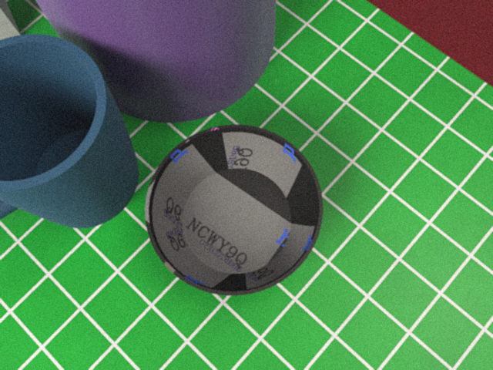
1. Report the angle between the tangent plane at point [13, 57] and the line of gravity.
about 1°
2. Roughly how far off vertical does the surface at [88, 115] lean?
about 6°
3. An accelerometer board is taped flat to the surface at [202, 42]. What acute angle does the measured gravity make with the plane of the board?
about 0°
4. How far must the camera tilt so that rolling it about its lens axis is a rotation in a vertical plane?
about 71°
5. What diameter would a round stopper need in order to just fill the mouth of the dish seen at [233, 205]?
about 8.3 centimeters
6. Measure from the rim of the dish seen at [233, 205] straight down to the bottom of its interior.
about 2.5 centimeters
